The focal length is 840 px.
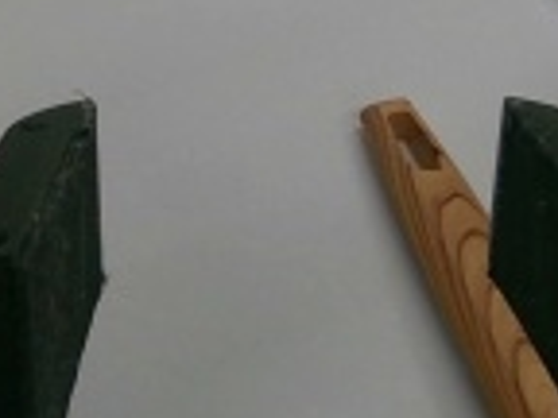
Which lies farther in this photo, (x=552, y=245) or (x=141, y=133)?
(x=141, y=133)

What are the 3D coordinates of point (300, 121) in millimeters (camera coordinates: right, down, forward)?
(6, -26, 246)

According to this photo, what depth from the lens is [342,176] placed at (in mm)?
238

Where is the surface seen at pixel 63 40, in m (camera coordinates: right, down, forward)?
(-0.067, -0.052, 0.254)

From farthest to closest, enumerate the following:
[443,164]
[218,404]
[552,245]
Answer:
[443,164]
[218,404]
[552,245]

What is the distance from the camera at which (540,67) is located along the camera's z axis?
26.6 centimetres

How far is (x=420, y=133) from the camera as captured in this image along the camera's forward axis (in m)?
0.235

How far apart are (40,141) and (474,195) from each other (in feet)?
0.505

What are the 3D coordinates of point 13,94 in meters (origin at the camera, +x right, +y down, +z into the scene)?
(-0.079, -0.034, 0.242)

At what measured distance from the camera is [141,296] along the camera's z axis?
21.3 cm

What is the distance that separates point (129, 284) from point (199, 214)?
0.089 feet

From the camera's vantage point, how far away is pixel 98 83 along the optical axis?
0.247 meters

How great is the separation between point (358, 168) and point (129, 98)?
70 millimetres

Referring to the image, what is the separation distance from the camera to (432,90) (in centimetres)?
25.7

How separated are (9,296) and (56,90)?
0.602 ft

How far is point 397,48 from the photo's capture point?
0.265 m

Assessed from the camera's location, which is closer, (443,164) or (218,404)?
(218,404)

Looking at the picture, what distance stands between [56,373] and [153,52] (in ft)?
0.609

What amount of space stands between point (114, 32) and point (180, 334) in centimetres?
10.2

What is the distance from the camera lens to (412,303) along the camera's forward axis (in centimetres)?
22.0

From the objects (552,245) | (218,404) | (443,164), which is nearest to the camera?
(552,245)

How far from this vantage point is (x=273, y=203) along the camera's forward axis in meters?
0.231
